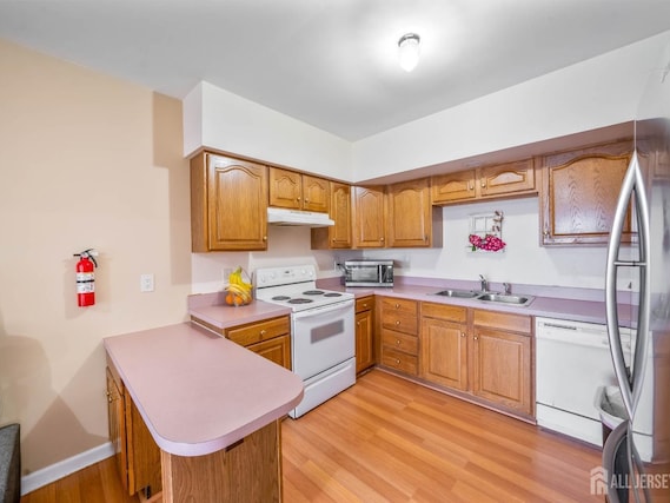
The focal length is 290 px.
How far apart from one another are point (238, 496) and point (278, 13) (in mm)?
2058

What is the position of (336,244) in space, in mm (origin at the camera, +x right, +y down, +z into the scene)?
(15, -74, 3004)

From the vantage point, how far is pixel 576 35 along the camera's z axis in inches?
60.6

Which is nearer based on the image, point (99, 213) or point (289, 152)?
point (99, 213)

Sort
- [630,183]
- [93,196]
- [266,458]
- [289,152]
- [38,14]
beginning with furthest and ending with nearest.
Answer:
1. [289,152]
2. [93,196]
3. [38,14]
4. [266,458]
5. [630,183]

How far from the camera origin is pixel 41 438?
1643 mm

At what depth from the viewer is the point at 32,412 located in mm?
1619

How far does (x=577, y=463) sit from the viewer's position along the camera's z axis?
1.70 meters

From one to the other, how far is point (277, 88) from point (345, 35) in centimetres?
71

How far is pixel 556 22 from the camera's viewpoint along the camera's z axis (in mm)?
1451

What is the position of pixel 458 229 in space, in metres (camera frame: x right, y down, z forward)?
(1.28, -0.23, 2.95)

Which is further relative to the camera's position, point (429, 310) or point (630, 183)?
point (429, 310)

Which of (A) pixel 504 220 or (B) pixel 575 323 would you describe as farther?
(A) pixel 504 220

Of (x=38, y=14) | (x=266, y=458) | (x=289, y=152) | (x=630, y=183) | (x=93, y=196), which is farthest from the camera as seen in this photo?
(x=289, y=152)

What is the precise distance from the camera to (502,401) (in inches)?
85.7

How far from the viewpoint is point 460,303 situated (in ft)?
7.75

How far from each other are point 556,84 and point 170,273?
296 centimetres

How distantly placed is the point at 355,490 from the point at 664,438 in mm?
1518

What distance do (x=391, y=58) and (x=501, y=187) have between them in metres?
1.40

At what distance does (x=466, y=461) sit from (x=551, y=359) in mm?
893

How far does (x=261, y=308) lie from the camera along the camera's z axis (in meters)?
2.23

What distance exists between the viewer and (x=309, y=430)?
207cm

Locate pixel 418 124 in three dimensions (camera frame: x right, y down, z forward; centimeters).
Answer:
(75, -114, 255)
